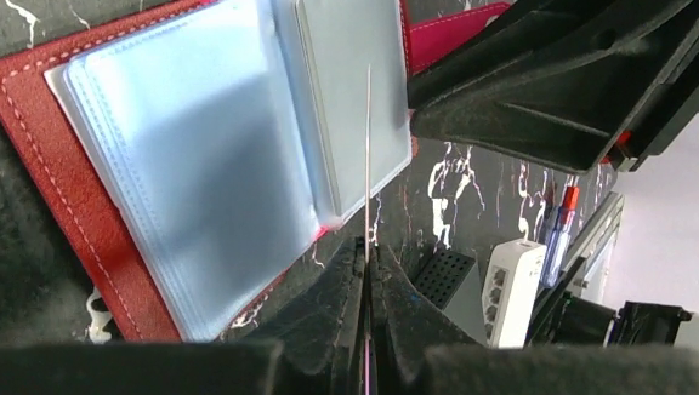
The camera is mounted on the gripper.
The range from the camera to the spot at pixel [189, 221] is 6.2 in.
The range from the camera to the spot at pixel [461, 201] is 13.0 in.
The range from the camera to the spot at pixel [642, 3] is 6.5 in.
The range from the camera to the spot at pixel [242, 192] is 6.7 in.
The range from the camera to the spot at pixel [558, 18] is 8.1 in.
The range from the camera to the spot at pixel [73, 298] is 5.7 in.
